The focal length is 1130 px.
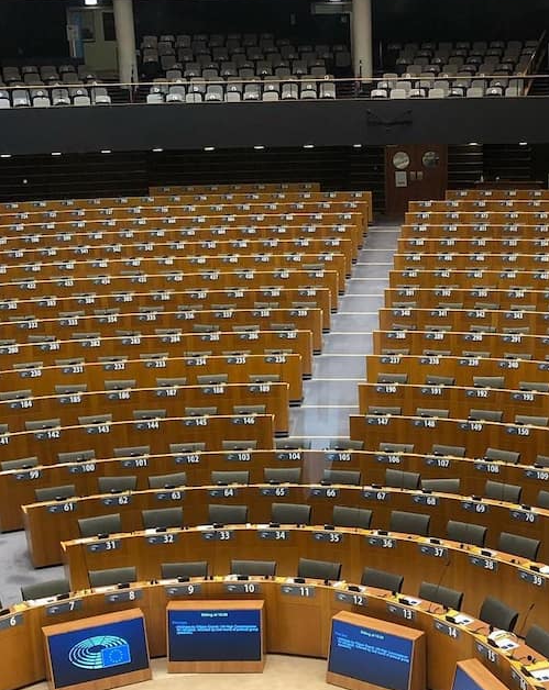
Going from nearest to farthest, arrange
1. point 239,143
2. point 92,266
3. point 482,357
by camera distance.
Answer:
point 482,357 < point 92,266 < point 239,143

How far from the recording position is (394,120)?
22171 mm

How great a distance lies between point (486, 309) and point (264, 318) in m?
3.31

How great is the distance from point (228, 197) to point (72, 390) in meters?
8.88

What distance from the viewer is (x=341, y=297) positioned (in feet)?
61.8

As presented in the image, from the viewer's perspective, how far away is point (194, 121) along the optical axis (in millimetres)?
22606

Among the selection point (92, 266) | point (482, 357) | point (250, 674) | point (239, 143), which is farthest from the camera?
point (239, 143)

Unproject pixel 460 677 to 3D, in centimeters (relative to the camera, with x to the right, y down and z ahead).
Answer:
(142, 255, 842)

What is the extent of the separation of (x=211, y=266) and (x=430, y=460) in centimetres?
769

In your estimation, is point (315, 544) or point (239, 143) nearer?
point (315, 544)

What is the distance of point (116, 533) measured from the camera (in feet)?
38.5

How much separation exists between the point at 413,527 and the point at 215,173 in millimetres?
16241

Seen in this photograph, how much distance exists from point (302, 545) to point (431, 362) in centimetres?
472

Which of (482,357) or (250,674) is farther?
(482,357)

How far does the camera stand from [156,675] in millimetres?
9862

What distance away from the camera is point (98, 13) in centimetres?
2688

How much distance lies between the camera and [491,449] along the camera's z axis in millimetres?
12717

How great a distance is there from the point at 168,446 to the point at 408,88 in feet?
36.9

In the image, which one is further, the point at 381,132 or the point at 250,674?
the point at 381,132

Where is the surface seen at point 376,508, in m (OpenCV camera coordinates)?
(1.07, 1.71, 11.70)

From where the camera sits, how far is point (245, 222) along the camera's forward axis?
2123 cm

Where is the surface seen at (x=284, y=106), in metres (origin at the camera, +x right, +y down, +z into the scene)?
(0.22, -4.60, 22.45)

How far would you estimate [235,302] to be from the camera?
57.3 feet
